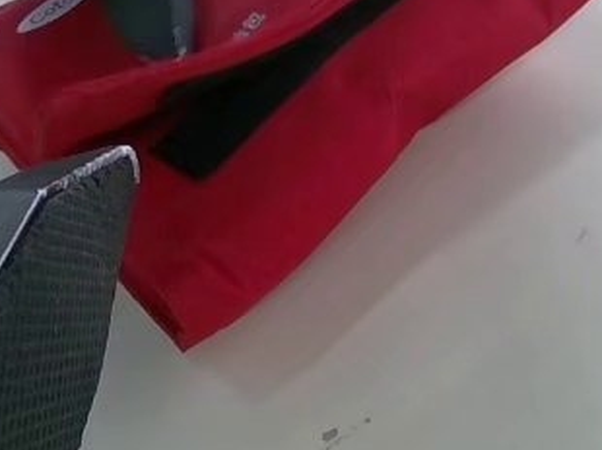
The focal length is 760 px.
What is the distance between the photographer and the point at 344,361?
0.628ft

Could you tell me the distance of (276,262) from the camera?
19.7cm

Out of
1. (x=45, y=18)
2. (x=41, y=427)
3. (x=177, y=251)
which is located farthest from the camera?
(x=45, y=18)

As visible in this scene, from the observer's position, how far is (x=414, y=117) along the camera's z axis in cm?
22.0

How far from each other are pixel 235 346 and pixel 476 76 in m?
0.11

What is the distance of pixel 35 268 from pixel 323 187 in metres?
0.13

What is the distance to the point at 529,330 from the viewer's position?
0.19 meters

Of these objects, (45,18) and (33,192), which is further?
(45,18)

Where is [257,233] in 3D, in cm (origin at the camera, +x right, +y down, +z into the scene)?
(-1.1, 0.2, 19.3)

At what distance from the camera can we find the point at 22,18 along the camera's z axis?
0.824 feet

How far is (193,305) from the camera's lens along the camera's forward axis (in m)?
0.18

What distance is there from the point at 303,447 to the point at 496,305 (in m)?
0.06

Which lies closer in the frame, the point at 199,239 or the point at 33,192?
the point at 33,192

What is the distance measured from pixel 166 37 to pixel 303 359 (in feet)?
0.31

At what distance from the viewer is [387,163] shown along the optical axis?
215mm

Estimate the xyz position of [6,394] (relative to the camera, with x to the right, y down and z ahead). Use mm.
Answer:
(-25, 14, 68)

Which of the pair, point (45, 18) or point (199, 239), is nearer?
point (199, 239)

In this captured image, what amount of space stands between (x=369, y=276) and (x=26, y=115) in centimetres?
11.0

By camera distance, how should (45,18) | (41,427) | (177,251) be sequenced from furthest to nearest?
1. (45,18)
2. (177,251)
3. (41,427)

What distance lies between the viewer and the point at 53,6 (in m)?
0.25

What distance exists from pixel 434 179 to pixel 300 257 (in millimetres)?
55

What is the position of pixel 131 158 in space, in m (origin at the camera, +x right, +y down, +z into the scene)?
(-0.023, -0.009, 0.105)

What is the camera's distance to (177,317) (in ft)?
0.60
